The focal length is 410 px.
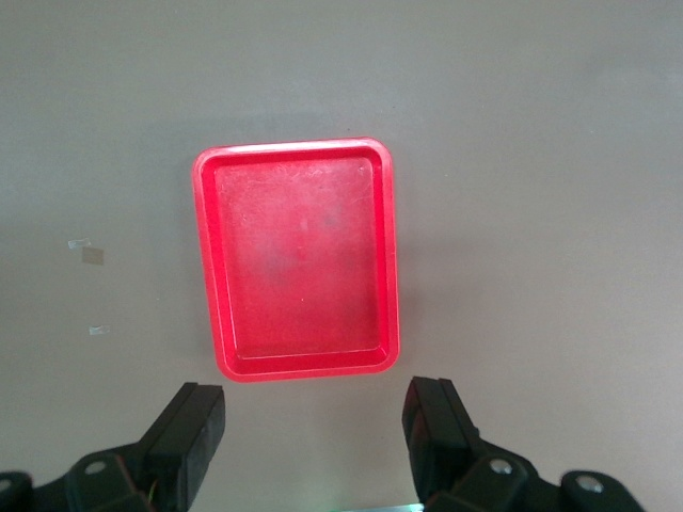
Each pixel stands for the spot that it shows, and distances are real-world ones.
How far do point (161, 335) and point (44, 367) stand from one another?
187 millimetres

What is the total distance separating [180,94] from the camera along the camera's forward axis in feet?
1.79

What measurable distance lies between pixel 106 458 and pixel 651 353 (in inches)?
29.69

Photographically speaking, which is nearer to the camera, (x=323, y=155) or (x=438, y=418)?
(x=438, y=418)

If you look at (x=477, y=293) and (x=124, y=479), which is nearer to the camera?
(x=124, y=479)

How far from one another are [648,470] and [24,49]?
112.3 cm

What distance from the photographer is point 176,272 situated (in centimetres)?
59.4

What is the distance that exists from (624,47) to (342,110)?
38.8 cm

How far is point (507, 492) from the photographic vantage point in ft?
0.46

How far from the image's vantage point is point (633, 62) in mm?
553

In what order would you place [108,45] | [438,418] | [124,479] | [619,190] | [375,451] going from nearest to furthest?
[124,479], [438,418], [108,45], [619,190], [375,451]

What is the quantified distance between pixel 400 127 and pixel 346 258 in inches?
7.73

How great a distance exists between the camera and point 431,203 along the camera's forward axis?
584 mm

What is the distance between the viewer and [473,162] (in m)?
0.57

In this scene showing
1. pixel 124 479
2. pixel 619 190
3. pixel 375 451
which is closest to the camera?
pixel 124 479

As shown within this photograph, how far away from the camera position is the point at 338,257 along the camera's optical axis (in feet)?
1.95

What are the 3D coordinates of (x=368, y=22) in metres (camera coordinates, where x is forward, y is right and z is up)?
(0.534, 0.032, 0.306)

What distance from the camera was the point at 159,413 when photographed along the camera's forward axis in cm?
63.7

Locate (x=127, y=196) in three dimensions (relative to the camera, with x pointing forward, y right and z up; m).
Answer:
(0.570, -0.301, 0.085)

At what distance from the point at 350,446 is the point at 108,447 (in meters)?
0.39

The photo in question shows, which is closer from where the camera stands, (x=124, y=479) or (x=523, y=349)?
(x=124, y=479)

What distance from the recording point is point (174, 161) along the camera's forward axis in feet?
1.85

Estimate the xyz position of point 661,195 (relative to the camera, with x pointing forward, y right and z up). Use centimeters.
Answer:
(59.0, 45.8, 9.0)
